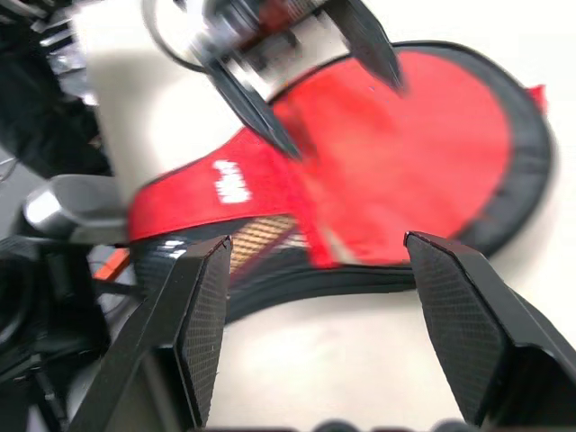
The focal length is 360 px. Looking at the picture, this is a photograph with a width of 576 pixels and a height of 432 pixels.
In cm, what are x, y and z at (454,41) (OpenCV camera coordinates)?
(13.5, -13.9, 27.9)

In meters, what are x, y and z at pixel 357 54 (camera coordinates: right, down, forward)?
(0.044, -0.097, 0.212)

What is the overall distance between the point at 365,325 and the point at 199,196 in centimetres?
13.2

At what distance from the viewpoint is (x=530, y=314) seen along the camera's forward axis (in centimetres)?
6.4

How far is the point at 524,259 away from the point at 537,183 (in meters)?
0.047

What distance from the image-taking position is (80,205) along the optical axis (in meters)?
0.423

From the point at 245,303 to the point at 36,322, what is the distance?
0.252 meters

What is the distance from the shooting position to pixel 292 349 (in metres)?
0.206

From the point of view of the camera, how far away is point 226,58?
0.204 metres

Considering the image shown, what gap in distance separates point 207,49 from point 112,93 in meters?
0.193

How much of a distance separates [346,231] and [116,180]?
202 millimetres

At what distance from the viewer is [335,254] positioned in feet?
0.689

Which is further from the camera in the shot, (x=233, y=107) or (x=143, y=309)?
(x=233, y=107)

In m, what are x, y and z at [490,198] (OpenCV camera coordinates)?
(0.120, -0.011, 0.205)

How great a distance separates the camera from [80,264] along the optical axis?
0.423 metres

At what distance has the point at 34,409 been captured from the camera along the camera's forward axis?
0.328 metres

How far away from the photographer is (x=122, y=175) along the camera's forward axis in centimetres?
29.4

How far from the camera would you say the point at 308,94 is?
0.263m

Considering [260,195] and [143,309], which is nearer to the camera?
[143,309]

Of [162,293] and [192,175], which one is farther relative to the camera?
[192,175]

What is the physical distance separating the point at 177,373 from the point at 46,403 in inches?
14.68
